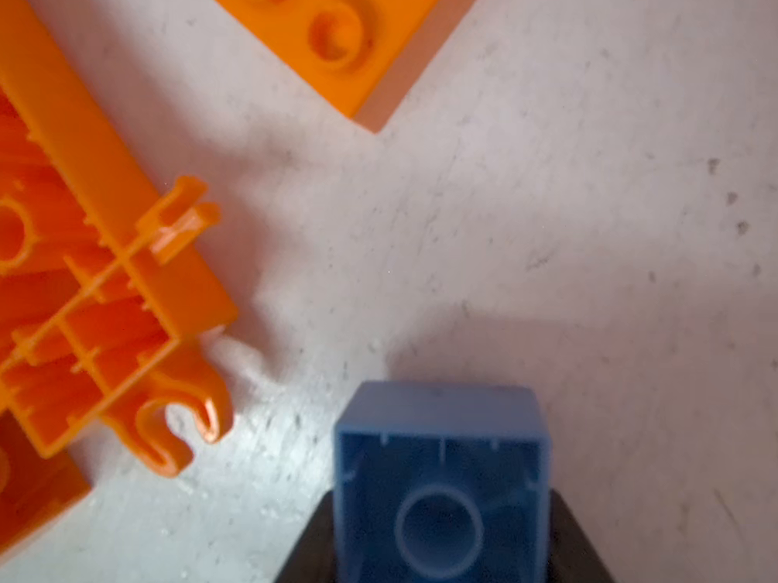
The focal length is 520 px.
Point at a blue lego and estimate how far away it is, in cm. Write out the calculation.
Position in the image: (443, 449)
Edges: (335, 535), (547, 537)
Apparent size = √((547 - 335)² + (537 - 535)²) = 212 px
Physical size ≈ 3.1 cm
Distance = focal length · physical size / apparent size = 520 · 3.1 / 212 = 7.6 cm
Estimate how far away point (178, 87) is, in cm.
10.4
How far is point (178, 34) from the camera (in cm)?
10.4
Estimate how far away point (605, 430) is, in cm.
9.6
